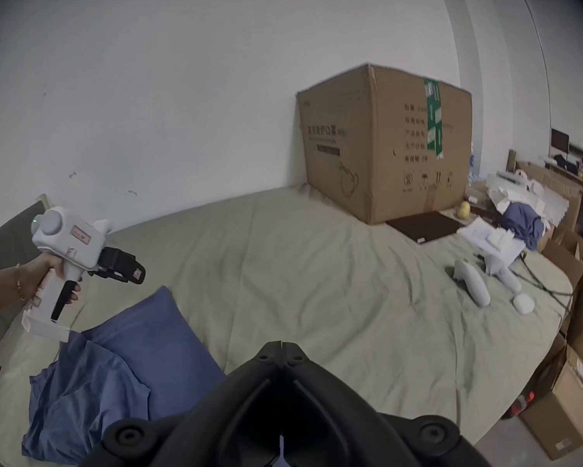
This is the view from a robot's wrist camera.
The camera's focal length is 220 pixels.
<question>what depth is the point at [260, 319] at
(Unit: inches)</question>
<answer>Somewhere near 15.0 in.</answer>
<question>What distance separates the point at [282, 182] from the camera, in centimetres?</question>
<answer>Looks like 117.4 cm.</answer>
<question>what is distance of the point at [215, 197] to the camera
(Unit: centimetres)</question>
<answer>I'd estimate 109.6 cm.</answer>
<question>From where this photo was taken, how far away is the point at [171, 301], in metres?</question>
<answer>That's 0.434 m.</answer>
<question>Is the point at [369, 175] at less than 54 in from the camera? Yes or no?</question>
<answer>Yes</answer>
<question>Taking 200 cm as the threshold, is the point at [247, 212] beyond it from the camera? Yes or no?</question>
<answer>No</answer>
